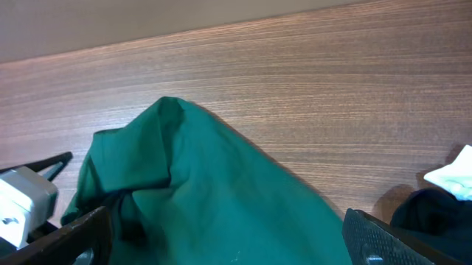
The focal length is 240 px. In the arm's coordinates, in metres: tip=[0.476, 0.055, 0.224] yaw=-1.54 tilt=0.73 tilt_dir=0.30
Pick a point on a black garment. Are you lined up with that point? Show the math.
Black garment: at (433, 216)
Where the gripper would land if it went straight down: (274, 205)
Error right in the picture: about 0.158 m
Error up in the picture: about -0.008 m
Picture right, in the arm's axes = (cos(yaw), sin(yaw)) = (cos(-1.54), sin(-1.54)) = (0.031, -1.000)
Picture up, in the arm's axes = (-sin(yaw), cos(yaw)) = (1.000, 0.031)
Move = error right * picture right + error up * picture up = 0.158 * (0.031, -1.000) + (-0.008) * (1.000, 0.031) = (-0.003, -0.158) m
Target = tip + move = (0.476, 0.055) + (-0.003, -0.158) = (0.473, -0.103) m
Distance to move = sqrt((-0.003)^2 + (-0.158)^2) = 0.158 m
Lined up (within 0.02 m)? 0.158 >= 0.02, so no
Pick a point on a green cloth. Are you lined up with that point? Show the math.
Green cloth: at (209, 206)
Where the gripper would land if it went straight down: (274, 205)
Error right in the picture: about -0.085 m
Error up in the picture: about -0.001 m
Picture right, in the arm's axes = (cos(yaw), sin(yaw)) = (cos(-1.54), sin(-1.54)) = (0.031, -1.000)
Picture up, in the arm's axes = (-sin(yaw), cos(yaw)) = (1.000, 0.031)
Move = error right * picture right + error up * picture up = -0.085 * (0.031, -1.000) + (-0.001) * (1.000, 0.031) = (-0.004, 0.085) m
Target = tip + move = (0.476, 0.055) + (-0.004, 0.085) = (0.472, 0.140) m
Distance to move = sqrt((-0.004)^2 + 0.085^2) = 0.085 m
Lined up (within 0.02 m)? 0.085 >= 0.02, so no
